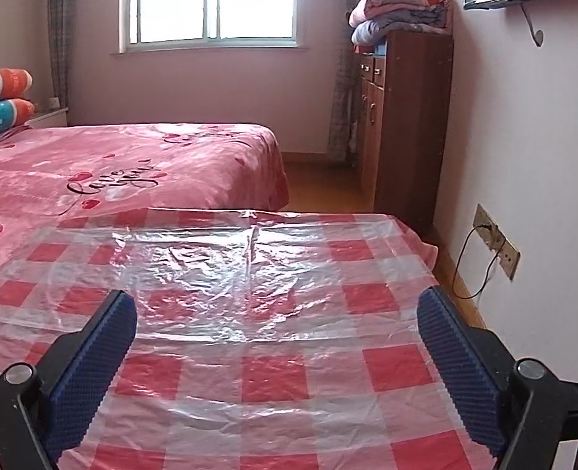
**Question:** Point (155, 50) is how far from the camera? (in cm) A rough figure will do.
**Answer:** From the viewpoint of this photo, point (155, 50) is 252 cm away.

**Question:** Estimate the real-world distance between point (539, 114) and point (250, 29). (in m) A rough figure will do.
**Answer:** The Euclidean distance from point (539, 114) to point (250, 29) measures 2.28 m.

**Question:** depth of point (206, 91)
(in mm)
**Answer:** The distance from the camera to point (206, 91) is 2640 mm.

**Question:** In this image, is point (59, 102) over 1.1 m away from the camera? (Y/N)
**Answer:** Y

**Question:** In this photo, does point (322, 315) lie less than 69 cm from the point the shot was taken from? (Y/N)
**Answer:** Y

